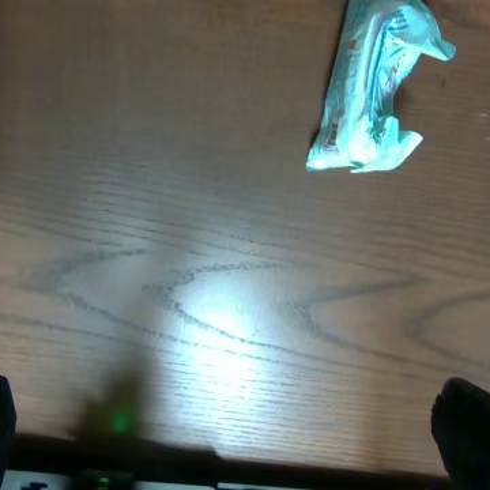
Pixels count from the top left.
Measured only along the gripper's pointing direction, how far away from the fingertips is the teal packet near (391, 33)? 0.204 meters.
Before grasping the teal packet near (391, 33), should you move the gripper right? Yes.
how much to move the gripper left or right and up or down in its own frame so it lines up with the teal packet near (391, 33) 0.096 meters right / 0.071 meters up.
